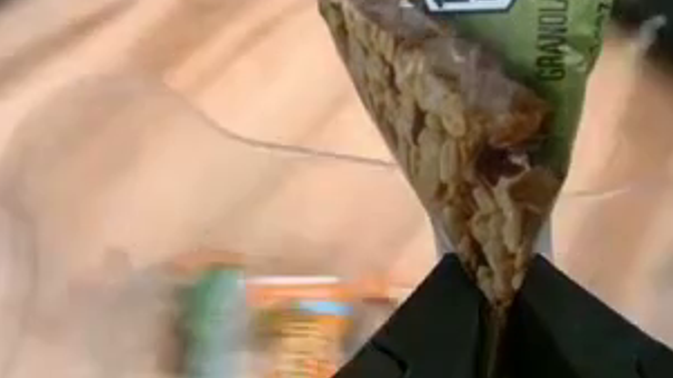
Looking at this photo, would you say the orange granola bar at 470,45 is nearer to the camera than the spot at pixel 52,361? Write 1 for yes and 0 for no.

1

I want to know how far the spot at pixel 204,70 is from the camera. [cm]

39.7 centimetres

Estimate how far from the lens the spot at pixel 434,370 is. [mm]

69 millimetres

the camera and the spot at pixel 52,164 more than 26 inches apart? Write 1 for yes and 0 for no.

0

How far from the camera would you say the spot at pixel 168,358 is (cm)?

30.2 centimetres

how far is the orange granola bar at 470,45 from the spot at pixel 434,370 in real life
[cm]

3.9 centimetres

